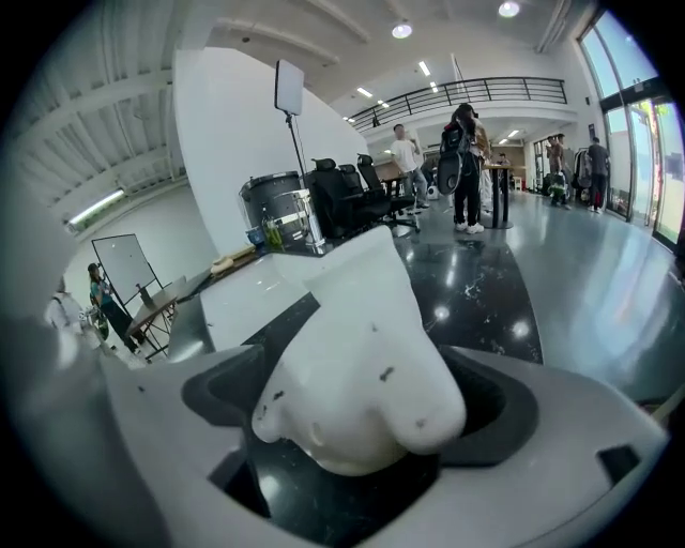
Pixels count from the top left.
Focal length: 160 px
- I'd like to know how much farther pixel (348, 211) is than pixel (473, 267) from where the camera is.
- Depth difference is 1464mm.
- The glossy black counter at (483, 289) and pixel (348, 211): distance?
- About 1654mm, straight-line.
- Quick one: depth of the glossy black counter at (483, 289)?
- I'd estimate 168mm.
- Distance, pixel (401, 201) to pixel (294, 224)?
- roughly 1792mm
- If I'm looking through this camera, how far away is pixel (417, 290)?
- Its depth is about 206mm.
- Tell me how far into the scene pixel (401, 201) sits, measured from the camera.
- Roughly 1883mm.
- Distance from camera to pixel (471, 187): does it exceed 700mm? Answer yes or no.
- Yes
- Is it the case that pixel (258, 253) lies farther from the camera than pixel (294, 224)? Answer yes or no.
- Yes
